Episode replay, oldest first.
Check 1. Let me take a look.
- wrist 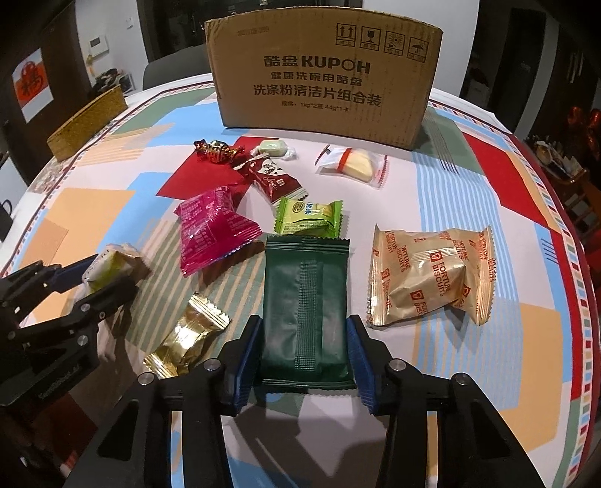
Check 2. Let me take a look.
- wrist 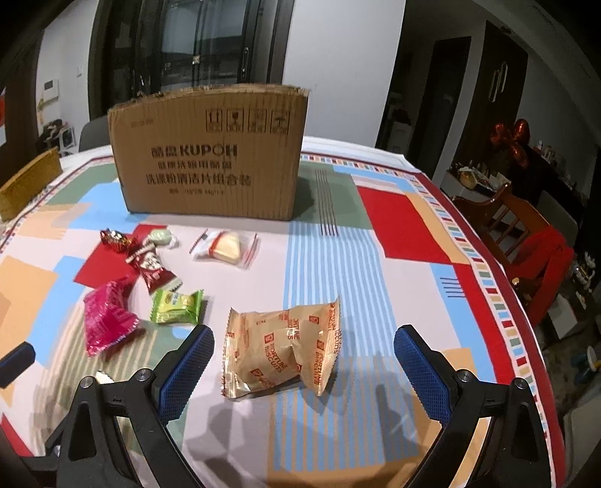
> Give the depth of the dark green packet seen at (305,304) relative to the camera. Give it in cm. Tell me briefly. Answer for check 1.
Depth: 11.9 cm.
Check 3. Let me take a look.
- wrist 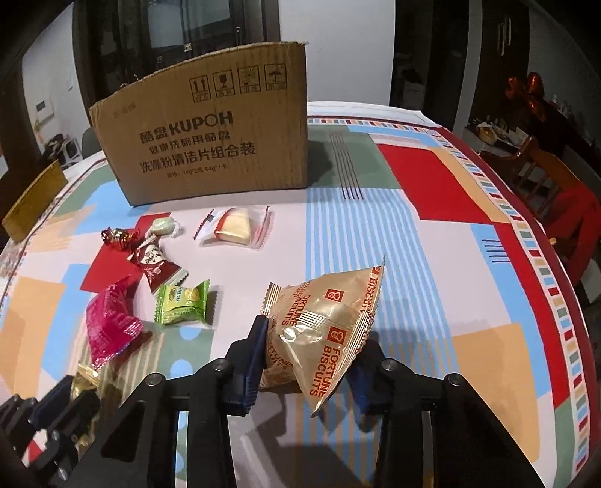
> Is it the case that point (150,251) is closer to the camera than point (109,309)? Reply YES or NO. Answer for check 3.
NO.
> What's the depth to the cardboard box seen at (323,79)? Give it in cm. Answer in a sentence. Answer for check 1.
Its depth is about 17.2 cm.
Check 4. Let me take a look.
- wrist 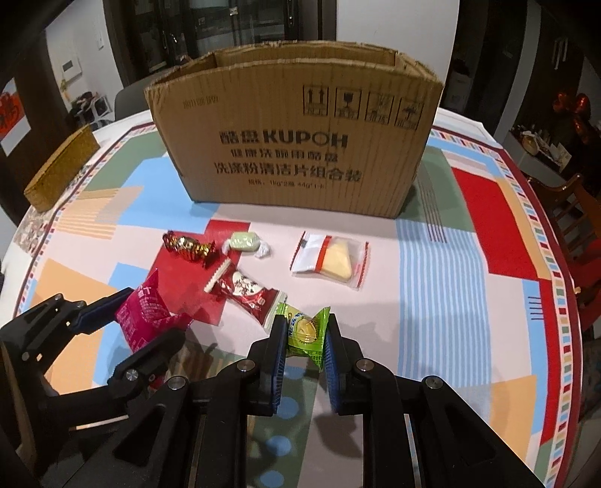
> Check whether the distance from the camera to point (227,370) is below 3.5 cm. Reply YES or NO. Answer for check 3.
NO.
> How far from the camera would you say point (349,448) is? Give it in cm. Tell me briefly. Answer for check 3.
9.1 cm from the camera.
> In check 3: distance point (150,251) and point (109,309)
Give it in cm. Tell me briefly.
Straight line: 6.1 cm.
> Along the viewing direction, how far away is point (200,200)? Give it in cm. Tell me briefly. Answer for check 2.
24.3 cm, roughly.
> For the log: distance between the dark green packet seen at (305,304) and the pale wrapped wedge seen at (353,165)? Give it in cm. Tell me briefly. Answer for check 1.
Around 12.8 cm, point to point.
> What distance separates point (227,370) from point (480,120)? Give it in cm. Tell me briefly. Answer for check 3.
Roughly 250.0 cm.
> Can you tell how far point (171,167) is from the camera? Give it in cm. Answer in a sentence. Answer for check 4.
Its depth is about 29.3 cm.
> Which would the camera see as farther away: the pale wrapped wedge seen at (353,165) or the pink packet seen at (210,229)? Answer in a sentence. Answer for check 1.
I'd go with the pale wrapped wedge.
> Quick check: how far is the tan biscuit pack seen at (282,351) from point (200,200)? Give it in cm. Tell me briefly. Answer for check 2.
Around 20.2 cm.
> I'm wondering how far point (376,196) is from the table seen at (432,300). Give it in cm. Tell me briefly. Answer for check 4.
About 10.5 cm, straight-line.
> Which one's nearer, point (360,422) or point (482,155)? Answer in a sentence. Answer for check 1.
Point (360,422) is nearer.
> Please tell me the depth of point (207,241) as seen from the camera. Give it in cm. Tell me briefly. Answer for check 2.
Around 21.6 cm.
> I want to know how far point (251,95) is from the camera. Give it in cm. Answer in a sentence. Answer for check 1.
Its depth is about 20.2 cm.
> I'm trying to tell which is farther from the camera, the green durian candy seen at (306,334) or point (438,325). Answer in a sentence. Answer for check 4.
I think point (438,325).
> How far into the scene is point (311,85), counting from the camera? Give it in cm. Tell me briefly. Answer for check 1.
About 18.0 cm.
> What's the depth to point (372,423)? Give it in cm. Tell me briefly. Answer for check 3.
9.9 cm, roughly.
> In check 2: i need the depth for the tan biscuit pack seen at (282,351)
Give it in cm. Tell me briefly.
12.1 cm or so.
